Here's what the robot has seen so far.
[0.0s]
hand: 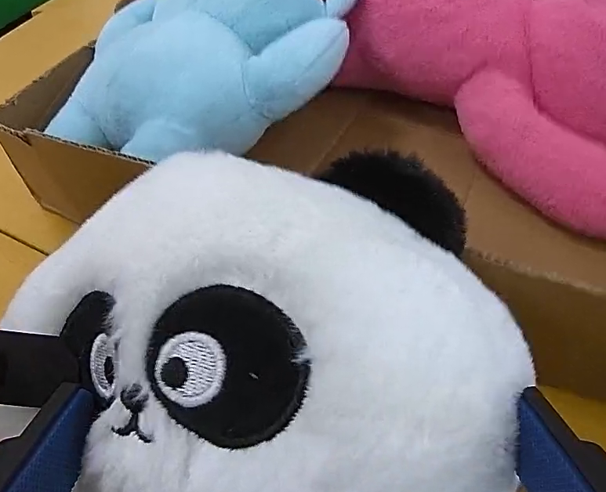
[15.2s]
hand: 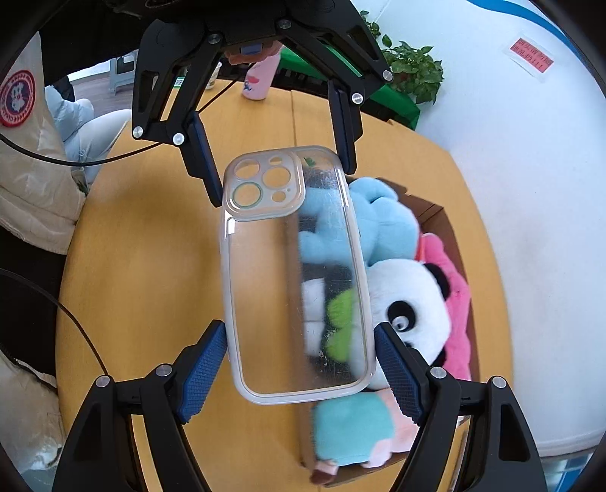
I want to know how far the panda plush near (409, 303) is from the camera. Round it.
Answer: About 22 cm.
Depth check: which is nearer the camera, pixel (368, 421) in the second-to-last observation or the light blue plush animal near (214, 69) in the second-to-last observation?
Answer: Pixel (368, 421) in the second-to-last observation.
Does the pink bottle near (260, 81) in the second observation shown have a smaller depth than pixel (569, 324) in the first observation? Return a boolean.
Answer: False
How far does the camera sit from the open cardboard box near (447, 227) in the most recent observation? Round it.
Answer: About 42 cm.
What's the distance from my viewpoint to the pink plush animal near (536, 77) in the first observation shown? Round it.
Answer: About 26 cm.
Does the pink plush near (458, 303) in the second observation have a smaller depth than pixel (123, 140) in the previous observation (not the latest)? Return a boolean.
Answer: False
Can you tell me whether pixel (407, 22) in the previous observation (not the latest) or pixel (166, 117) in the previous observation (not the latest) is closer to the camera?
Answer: Pixel (166, 117) in the previous observation (not the latest).
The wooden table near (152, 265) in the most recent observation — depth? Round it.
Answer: About 27 cm.
